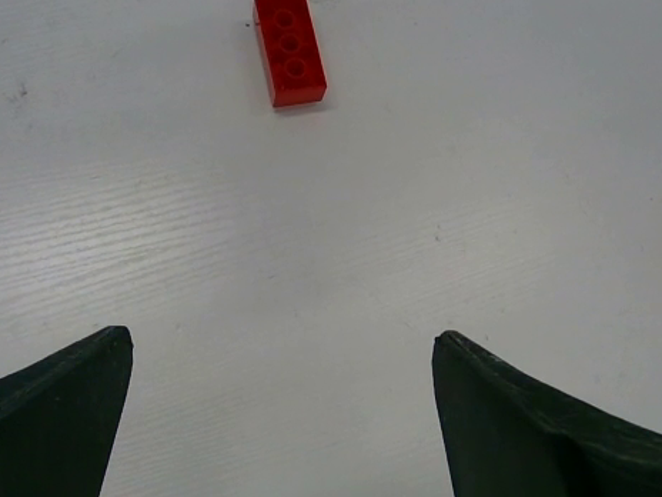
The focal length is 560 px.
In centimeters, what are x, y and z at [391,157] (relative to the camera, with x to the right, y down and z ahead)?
(3.8, -5.7, 35.7)

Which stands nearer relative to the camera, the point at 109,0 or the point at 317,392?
the point at 317,392

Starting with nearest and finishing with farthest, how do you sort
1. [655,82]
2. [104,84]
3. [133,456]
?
[133,456], [104,84], [655,82]

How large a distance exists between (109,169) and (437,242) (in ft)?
0.66

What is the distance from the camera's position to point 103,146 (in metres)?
0.32

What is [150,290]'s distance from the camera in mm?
310

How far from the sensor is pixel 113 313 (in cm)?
30.4

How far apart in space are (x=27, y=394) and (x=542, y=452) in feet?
0.28

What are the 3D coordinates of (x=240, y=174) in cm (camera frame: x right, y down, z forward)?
(-5.5, -4.4, 33.5)

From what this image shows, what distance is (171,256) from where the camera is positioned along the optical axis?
31.7 cm

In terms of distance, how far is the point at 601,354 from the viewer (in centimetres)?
35.8

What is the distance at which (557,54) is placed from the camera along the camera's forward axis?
397mm

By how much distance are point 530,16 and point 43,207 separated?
1.123ft

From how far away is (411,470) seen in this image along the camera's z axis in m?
0.32

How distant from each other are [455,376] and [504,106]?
295mm

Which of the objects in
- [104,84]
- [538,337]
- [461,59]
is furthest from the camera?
[461,59]

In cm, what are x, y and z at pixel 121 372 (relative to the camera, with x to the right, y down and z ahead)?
(-5.4, 3.2, 14.0)

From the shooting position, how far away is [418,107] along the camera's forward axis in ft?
1.21

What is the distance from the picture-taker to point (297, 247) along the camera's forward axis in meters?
0.33

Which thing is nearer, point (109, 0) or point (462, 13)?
point (109, 0)

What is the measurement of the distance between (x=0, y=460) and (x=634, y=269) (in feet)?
1.26

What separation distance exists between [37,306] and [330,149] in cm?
19.3

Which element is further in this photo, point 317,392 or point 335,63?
point 335,63
